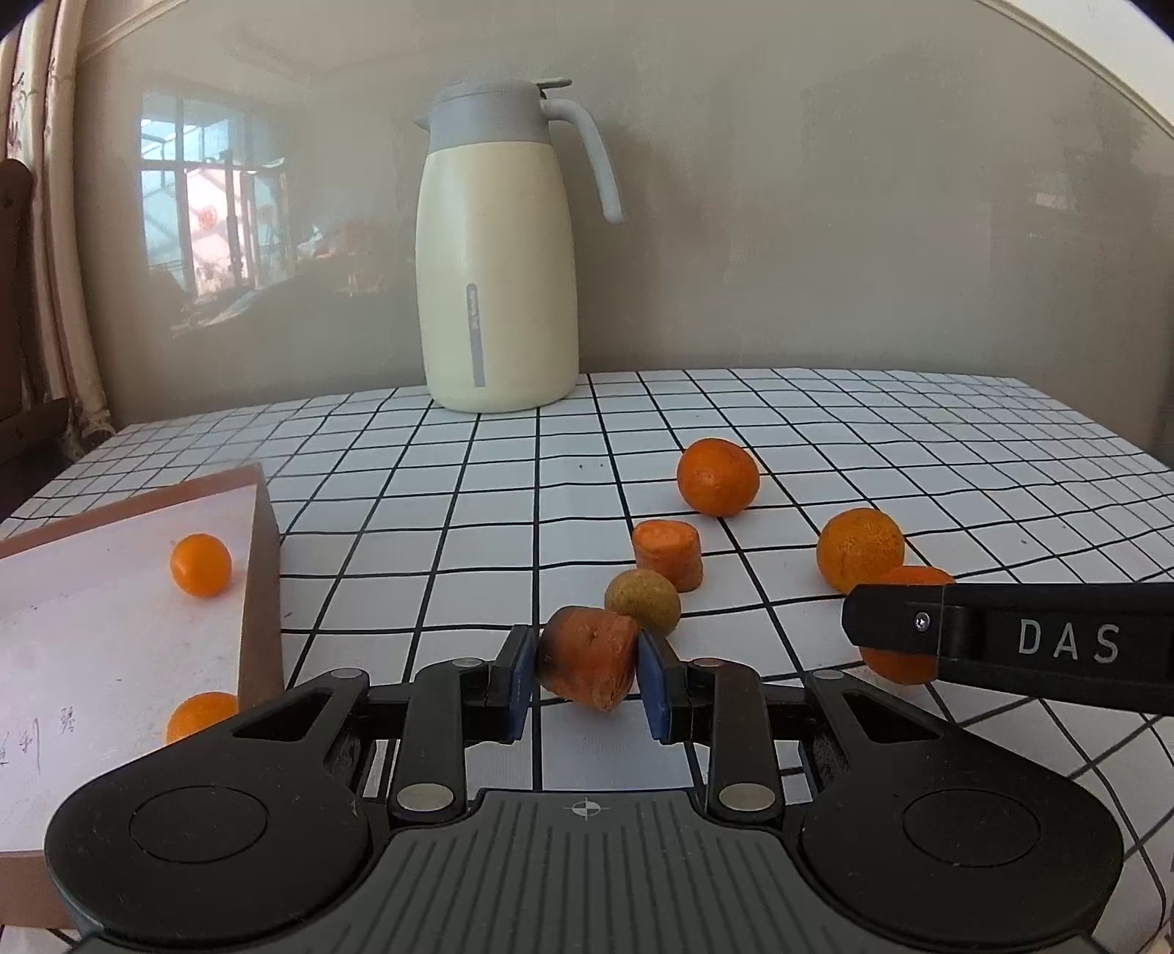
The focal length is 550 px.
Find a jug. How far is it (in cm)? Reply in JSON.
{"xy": [495, 249], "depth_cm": 37.0}
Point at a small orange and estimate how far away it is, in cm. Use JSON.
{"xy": [715, 472], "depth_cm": 26.1}
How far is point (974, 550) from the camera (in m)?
0.24
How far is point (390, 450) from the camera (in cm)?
37.1
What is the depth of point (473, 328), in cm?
38.8
